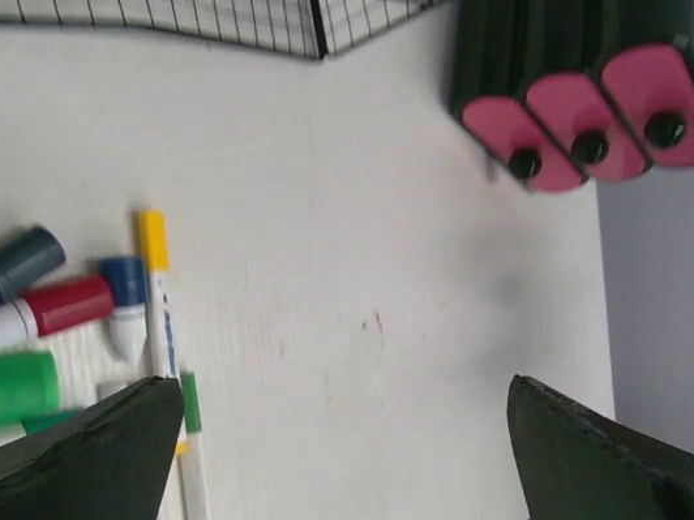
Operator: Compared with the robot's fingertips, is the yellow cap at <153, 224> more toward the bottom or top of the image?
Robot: top
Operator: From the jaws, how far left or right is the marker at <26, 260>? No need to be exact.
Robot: left by 13 cm
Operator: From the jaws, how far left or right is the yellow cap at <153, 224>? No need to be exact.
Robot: left by 9 cm
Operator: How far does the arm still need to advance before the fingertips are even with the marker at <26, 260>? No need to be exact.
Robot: approx. 8 cm
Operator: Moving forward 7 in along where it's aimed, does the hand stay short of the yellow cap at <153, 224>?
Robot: no
